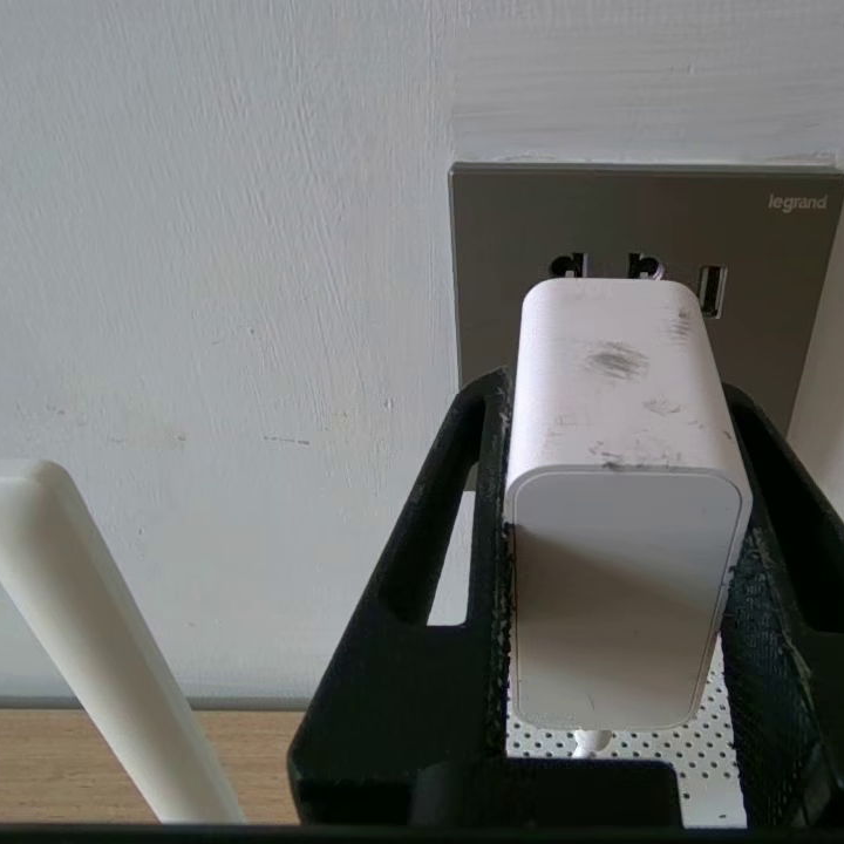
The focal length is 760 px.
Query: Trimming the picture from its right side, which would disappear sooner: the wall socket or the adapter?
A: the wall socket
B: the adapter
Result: A
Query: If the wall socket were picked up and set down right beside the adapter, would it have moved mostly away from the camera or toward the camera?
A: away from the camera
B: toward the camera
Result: B
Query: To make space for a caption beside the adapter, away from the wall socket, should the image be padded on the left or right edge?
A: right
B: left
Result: B
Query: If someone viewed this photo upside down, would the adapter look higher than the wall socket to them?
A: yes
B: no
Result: A
